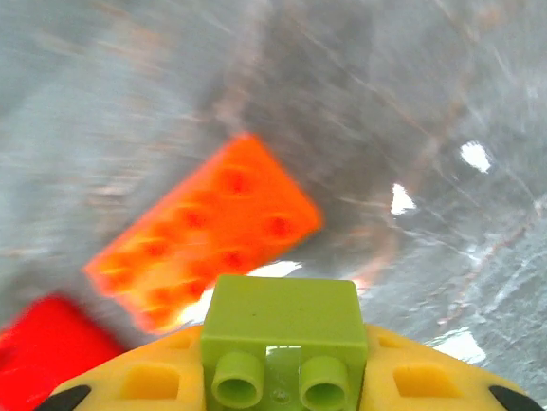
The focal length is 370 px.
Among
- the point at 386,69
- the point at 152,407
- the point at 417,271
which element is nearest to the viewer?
the point at 152,407

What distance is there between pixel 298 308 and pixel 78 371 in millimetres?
82

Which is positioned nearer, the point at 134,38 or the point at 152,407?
the point at 152,407

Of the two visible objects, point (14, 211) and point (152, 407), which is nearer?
point (152, 407)

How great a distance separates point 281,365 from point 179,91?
7.2 cm

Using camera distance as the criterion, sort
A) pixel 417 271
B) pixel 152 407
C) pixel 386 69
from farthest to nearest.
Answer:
pixel 417 271
pixel 386 69
pixel 152 407

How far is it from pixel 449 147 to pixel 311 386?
2.75 inches

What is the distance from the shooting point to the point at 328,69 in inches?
3.68

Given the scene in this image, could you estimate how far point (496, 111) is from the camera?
93mm

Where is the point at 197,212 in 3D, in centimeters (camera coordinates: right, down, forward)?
(-2.1, 0.2, 10.3)

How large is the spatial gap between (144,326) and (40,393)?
3.5 centimetres

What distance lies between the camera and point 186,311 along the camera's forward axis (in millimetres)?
115

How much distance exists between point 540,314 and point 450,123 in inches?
2.78

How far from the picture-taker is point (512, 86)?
0.090 metres

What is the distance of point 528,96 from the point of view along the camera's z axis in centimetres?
9.1

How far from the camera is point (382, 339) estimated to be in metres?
0.081

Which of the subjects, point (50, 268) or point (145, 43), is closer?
point (145, 43)

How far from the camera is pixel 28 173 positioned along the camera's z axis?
0.113 meters

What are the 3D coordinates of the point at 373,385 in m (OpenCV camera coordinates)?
(0.017, 0.031, 0.063)

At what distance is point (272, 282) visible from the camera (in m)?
0.081

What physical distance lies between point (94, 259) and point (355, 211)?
85mm

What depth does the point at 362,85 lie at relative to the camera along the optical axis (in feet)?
0.309

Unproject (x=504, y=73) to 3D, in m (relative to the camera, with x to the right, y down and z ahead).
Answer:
(0.058, -0.033, 0.089)
